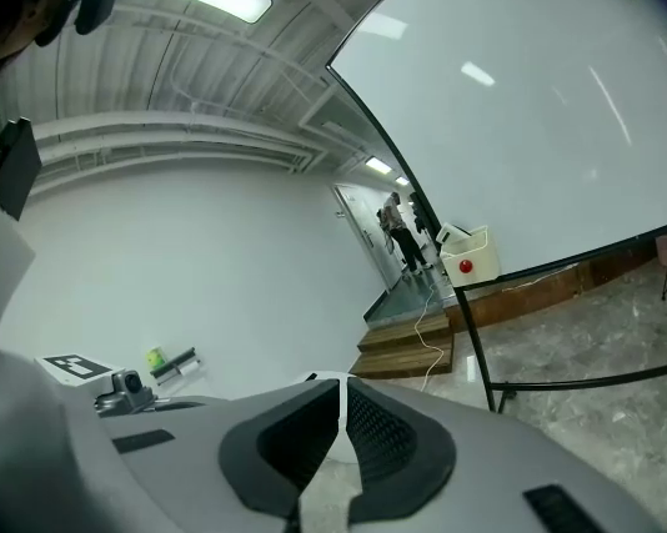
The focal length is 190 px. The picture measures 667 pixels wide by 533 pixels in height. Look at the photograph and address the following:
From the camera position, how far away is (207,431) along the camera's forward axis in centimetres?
4.6

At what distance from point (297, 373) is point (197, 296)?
3.084 ft

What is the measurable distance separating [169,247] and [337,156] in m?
2.836

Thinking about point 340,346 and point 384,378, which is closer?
point 384,378

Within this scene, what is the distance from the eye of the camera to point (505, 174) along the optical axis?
12.64 inches

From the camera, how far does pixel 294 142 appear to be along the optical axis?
2.043m

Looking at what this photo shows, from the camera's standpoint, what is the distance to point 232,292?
50.63 inches

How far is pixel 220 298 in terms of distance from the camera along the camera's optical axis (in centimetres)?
120.5

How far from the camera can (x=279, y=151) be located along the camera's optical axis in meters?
2.102

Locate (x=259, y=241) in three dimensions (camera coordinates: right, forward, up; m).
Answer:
(-0.661, 1.636, 0.228)

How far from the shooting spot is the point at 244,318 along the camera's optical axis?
4.148 ft

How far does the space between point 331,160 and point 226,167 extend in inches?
74.04

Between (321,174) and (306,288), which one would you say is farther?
(321,174)

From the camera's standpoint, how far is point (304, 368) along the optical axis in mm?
1416

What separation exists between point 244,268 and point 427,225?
1.348m

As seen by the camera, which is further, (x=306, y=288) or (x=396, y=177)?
(x=396, y=177)

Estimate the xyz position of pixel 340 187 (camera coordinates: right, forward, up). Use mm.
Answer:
(109, 3143, 1352)
